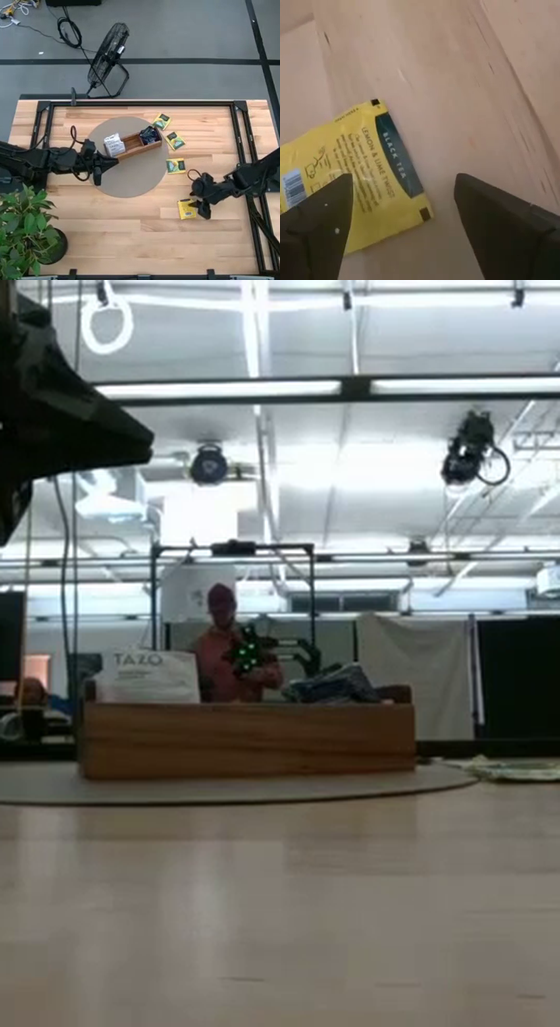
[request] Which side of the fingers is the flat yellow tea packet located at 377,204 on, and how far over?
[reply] Left 1.4 cm.
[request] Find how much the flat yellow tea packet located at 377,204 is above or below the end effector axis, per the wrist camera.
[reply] Down 0.8 cm.
